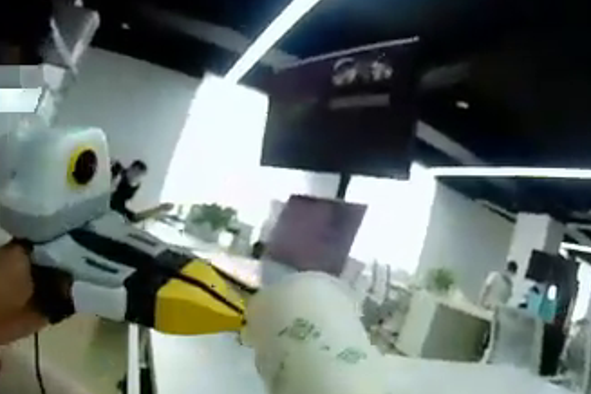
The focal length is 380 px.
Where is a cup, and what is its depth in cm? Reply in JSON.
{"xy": [315, 356], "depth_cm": 16.0}
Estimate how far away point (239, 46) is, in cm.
386.6
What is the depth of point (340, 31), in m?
3.09
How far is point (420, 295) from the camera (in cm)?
437.6
